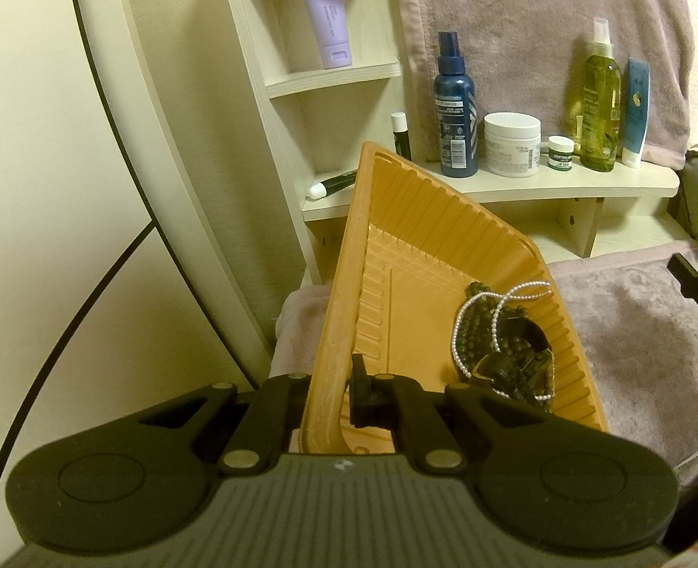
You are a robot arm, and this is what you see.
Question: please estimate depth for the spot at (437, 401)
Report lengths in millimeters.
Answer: ~90mm

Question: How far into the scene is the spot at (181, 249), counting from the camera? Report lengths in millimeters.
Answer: ~439mm

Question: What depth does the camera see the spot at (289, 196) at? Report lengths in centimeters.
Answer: ~32.7cm

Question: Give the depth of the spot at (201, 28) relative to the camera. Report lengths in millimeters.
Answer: ~288mm

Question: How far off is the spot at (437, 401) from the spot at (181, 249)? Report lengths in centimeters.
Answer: ~44.1cm

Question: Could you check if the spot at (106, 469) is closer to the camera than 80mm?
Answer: yes

